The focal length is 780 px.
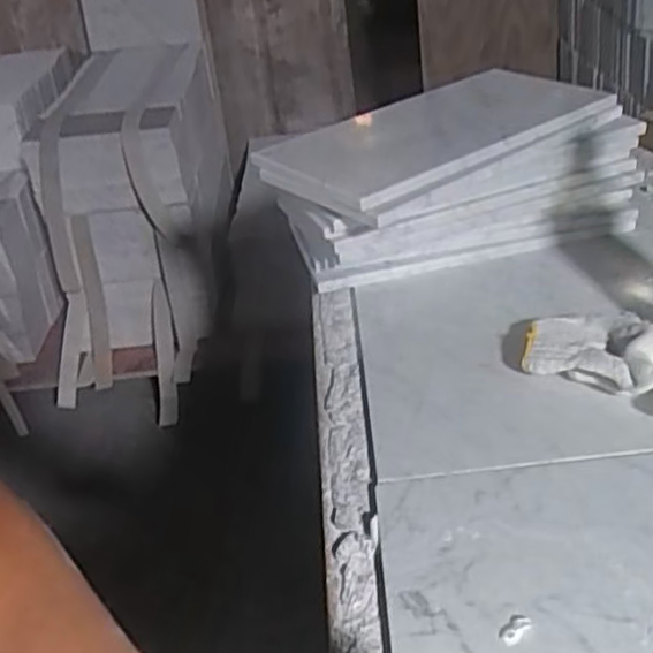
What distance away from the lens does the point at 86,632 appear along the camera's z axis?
0.29 meters

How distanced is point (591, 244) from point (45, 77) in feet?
6.48

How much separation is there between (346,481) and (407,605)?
0.379 ft

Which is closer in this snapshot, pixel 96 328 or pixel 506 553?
pixel 506 553

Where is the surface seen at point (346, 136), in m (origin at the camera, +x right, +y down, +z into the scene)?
(0.018, -0.169, 0.709)

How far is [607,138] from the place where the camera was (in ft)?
2.35

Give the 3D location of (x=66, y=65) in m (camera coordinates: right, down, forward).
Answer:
(-0.797, -0.800, 2.530)

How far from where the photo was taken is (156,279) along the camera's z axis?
1789 millimetres

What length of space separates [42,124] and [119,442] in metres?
0.73

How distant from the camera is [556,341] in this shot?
0.55 m

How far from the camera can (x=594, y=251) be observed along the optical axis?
0.71m

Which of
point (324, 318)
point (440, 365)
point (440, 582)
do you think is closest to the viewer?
point (440, 582)

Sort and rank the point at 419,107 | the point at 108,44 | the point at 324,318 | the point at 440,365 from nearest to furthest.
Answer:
the point at 440,365 → the point at 324,318 → the point at 419,107 → the point at 108,44

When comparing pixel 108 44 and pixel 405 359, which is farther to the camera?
pixel 108 44

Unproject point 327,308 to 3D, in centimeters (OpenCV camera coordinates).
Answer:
(0.1, -1.6, 70.3)

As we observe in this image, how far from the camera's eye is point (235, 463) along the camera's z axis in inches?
71.39

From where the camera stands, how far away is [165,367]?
1769 mm

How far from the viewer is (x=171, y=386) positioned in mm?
1768

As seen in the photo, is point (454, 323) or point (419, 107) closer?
point (454, 323)

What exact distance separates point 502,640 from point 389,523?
0.10m

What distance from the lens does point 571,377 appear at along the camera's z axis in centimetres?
53.4

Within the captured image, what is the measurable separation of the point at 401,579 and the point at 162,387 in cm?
141.1

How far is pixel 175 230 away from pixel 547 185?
3.818ft
